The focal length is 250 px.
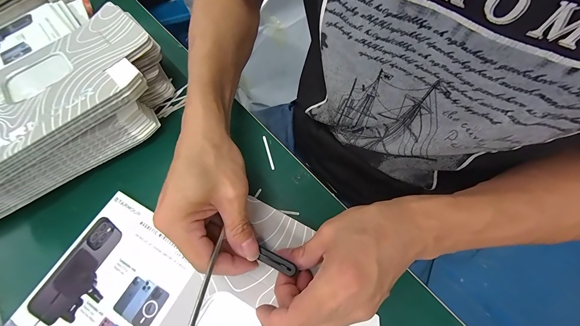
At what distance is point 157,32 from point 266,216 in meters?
0.343

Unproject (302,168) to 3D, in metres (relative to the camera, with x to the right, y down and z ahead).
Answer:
(0.014, 0.006, 0.270)

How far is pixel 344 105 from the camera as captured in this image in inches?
11.05

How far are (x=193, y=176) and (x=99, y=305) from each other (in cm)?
15.4

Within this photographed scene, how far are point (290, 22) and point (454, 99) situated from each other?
23.99 inches

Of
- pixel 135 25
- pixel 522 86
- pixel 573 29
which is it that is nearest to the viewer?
pixel 573 29

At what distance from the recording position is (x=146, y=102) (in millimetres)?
304

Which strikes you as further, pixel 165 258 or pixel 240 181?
pixel 165 258

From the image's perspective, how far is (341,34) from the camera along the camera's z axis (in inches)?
8.88

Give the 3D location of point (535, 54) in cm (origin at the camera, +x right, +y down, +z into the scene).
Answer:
(14.2, -6.2, 14.5)

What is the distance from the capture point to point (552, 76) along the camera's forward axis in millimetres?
148

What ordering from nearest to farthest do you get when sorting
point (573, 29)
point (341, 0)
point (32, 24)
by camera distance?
1. point (573, 29)
2. point (341, 0)
3. point (32, 24)

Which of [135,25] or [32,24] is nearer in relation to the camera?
[135,25]

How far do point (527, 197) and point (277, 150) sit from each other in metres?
0.222

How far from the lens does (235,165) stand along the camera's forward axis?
7.86 inches

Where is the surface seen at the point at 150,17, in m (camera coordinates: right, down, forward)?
(-0.218, -0.228, 0.392)

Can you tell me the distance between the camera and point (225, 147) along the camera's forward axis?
20.1 cm

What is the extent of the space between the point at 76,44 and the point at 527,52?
42.1 centimetres

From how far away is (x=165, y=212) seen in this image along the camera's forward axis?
0.573 feet

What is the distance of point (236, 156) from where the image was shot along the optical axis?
0.667 ft

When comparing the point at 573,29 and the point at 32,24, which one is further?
the point at 32,24

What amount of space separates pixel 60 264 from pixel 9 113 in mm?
153

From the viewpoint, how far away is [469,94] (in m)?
0.185
